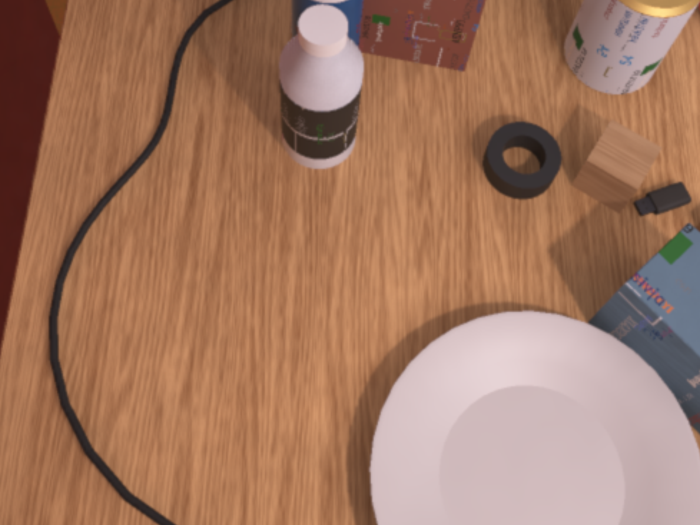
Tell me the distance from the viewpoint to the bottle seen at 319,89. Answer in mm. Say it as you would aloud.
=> five hundred seventy-two millimetres
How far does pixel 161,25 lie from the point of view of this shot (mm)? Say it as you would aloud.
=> seven hundred six millimetres
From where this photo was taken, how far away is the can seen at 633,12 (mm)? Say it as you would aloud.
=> six hundred eight millimetres
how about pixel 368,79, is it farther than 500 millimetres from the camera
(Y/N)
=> Y
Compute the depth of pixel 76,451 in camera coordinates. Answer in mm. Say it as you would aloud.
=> five hundred eighty-nine millimetres
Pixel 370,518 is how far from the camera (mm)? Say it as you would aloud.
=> five hundred eighty-three millimetres
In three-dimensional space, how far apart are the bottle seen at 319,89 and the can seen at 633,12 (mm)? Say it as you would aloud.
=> two hundred twenty-five millimetres
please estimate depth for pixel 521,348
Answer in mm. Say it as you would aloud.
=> six hundred thirteen millimetres
